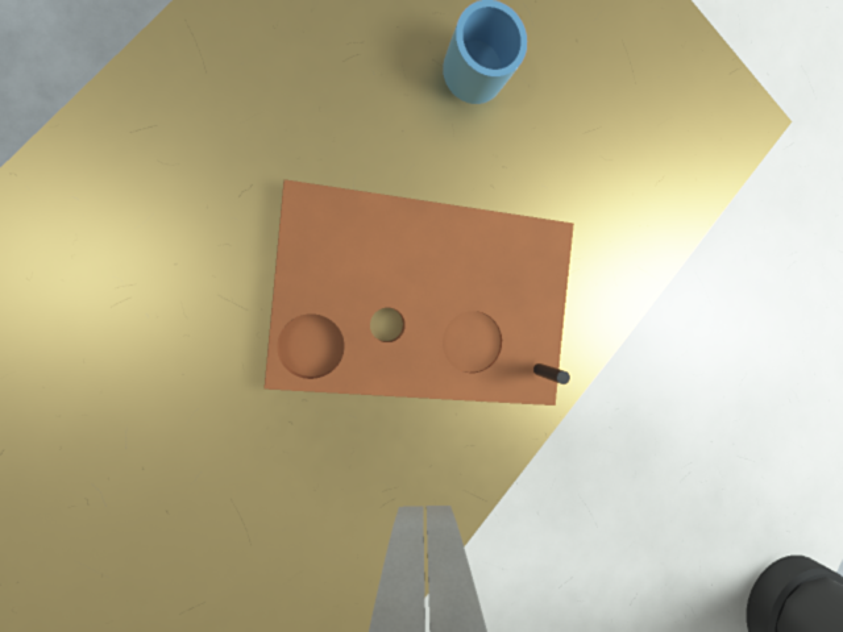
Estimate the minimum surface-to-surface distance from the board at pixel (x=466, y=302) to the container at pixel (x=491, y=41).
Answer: 7 cm
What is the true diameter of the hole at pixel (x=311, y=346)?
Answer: 4 cm
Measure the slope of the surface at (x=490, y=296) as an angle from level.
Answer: 0°
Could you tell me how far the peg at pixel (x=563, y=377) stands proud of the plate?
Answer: 3 cm
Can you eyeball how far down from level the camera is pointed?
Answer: 79°
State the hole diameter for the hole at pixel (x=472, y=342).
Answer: 4 cm
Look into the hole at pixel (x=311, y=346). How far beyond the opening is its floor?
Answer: 1 cm
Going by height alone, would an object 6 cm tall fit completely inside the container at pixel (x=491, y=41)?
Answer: no
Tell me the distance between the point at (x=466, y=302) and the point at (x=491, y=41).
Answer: 18 cm
